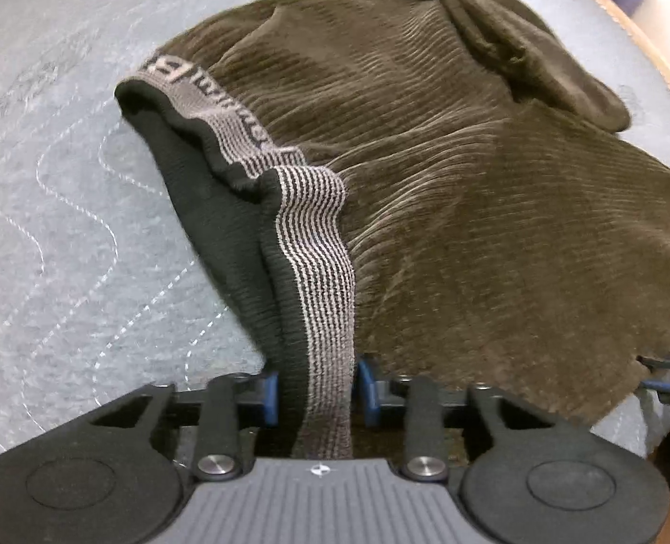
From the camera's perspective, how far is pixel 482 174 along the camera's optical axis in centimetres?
21.4

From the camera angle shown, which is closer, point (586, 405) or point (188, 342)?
point (188, 342)

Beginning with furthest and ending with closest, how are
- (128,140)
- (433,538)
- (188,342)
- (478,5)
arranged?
(478,5) > (128,140) > (188,342) > (433,538)

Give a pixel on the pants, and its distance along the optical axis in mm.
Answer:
[476, 185], 210 mm

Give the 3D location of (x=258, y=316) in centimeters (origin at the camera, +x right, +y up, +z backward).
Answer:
(-3.5, -2.0, -15.9)

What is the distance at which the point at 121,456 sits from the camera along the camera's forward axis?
55 millimetres

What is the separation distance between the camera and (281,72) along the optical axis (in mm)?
206

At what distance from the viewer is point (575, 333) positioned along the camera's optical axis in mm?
207

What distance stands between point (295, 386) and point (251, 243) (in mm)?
71

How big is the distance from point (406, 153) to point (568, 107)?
0.205m

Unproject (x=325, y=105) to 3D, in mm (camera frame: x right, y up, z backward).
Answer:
(-5, 103, -204)

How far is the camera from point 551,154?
245mm

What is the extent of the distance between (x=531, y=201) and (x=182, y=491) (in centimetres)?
25.8

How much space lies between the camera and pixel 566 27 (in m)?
0.425

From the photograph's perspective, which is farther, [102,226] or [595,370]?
[595,370]

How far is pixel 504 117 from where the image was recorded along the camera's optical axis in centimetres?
24.1

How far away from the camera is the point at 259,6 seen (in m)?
0.236

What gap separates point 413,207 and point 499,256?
6.5 cm
